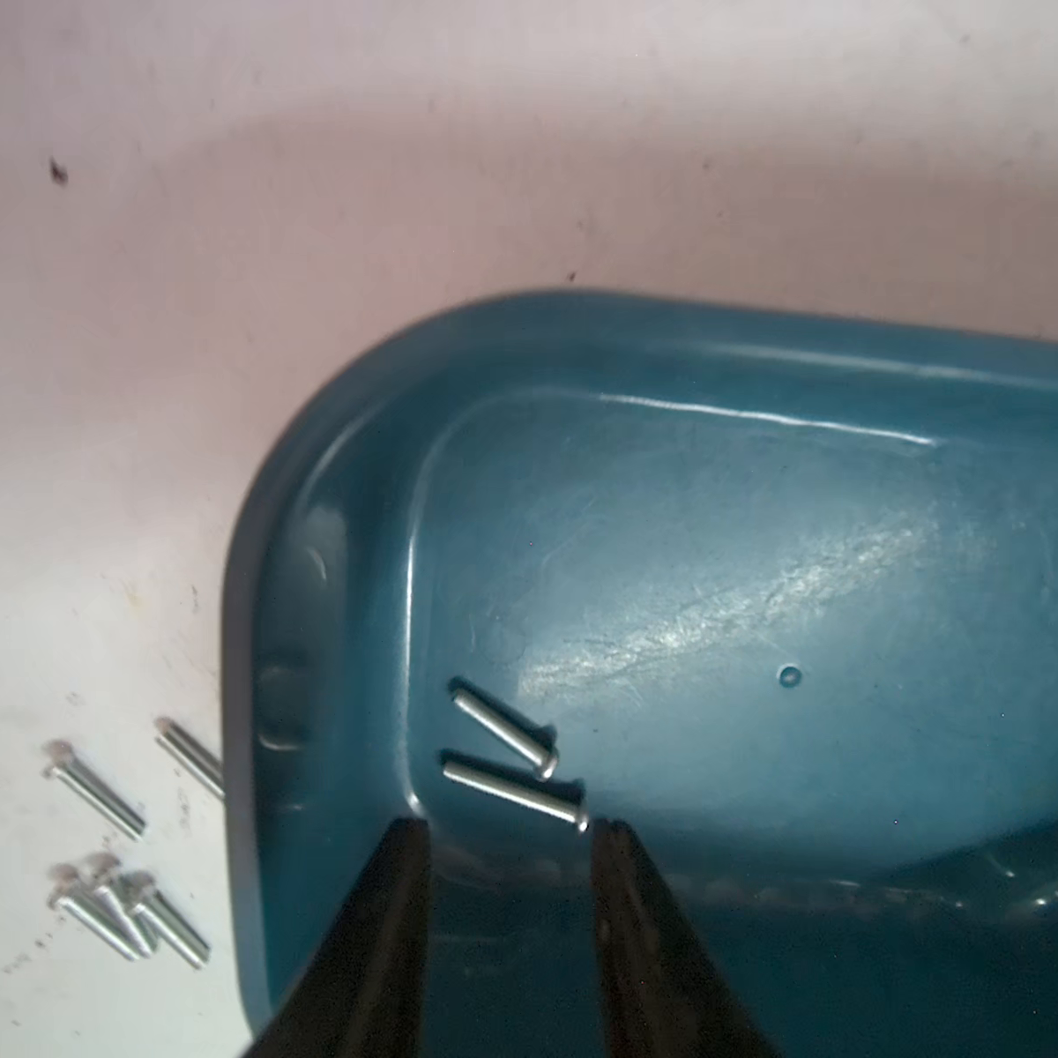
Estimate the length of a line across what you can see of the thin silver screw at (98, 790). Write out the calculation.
True size ~ 3.3 cm
Opposite edges: (52, 757), (145, 825)
Size in pixels = sqrt((145 - 52)**2 + (825 - 757)**2) = 115 px
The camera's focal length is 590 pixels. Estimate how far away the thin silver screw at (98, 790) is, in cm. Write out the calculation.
Distance = focal length * true size / size in pixels = 590 * 3.3 / 115 = 16.9 cm
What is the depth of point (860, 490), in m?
0.14
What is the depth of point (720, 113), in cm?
12.4
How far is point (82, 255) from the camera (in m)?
0.13
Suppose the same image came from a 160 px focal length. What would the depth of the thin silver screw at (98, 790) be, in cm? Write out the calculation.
Distance = focal length * true size / size in pixels = 160 * 3.3 / 115 = 4.6 cm
